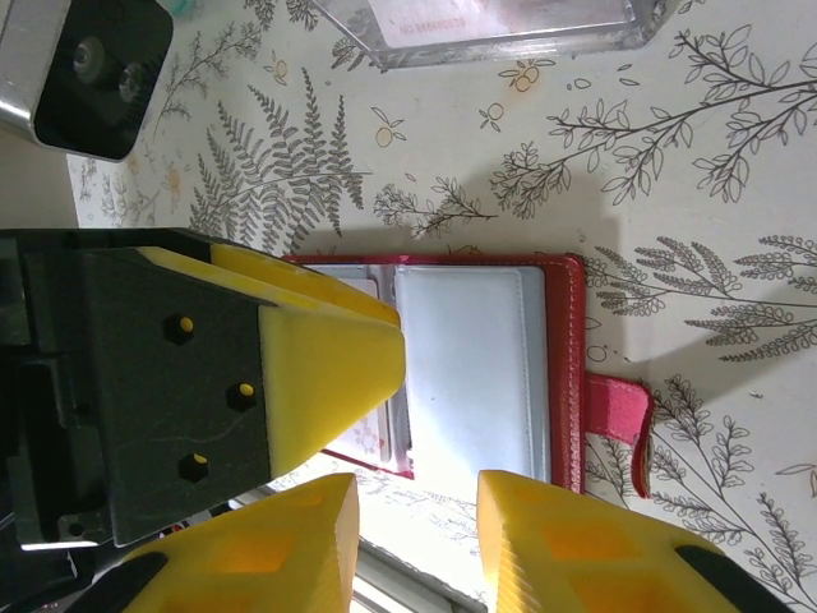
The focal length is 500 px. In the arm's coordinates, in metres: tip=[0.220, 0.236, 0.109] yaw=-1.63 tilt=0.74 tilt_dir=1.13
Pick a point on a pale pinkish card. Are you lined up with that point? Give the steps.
Pale pinkish card: pixel (379, 441)
Spot straight below the gripper: (602, 367)
Error right in the picture ≈ -0.097 m
Error up in the picture ≈ -0.052 m
Picture right, in the arm's axes = (cos(yaw), sin(yaw)) = (cos(-1.63), sin(-1.63)) = (-0.059, -0.998)
Picture up, in the arm's axes = (-sin(yaw), cos(yaw)) = (0.998, -0.059)
Move = error right * picture right + error up * picture up = -0.097 * (-0.059, -0.998) + (-0.052) * (0.998, -0.059) = (-0.046, 0.100) m
New position = tip + move = (0.220, 0.236) + (-0.046, 0.100) = (0.174, 0.336) m
Distance to move = sqrt((-0.046)^2 + 0.100^2) = 0.110 m
Lined up (within 0.02 m)? 0.110 >= 0.02, so no
